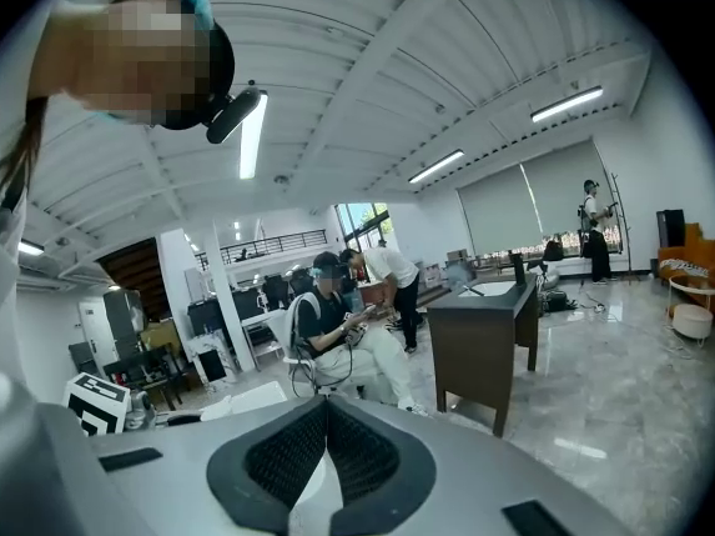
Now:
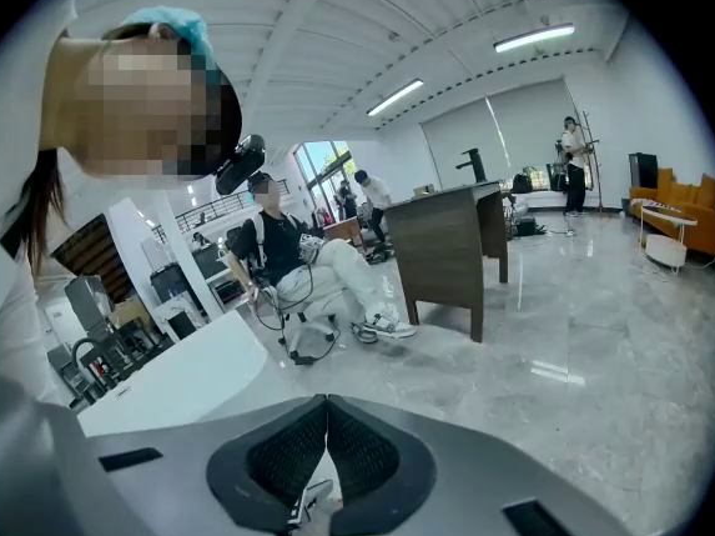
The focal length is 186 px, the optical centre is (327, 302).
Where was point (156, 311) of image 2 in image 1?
[188, 343]
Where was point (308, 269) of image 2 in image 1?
[349, 350]
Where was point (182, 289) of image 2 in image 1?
[217, 326]
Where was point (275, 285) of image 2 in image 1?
[314, 358]
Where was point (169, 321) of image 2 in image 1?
[199, 355]
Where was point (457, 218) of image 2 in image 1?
[495, 330]
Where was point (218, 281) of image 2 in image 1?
[252, 325]
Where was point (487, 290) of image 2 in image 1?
[515, 379]
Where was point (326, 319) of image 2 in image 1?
[354, 389]
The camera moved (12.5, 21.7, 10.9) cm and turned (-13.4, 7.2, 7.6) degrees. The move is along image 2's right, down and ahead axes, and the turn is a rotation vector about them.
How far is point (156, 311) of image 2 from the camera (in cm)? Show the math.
Match in image 1: (188, 343)
Lens distortion: too large to triangulate
Depth by eye ≈ 195.1 cm
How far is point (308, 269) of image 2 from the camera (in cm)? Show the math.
Match in image 1: (349, 350)
Lens distortion: small
Corrected for the turn = (349, 350) rotated by (13.4, -7.2, -7.6) degrees = (328, 304)
Disparity in y = 304 − 269 = 35 px
Pixels from centre = 304 − 302 = 2 px
Depth = (focal length × move down − pixels from centre × move ahead) ÷ disparity = (186 × 21.7 − 2 × 10.9) ÷ 35 = (4036.2 − 21.8) ÷ 35 = 4014.4 ÷ 35 = 114.7 cm
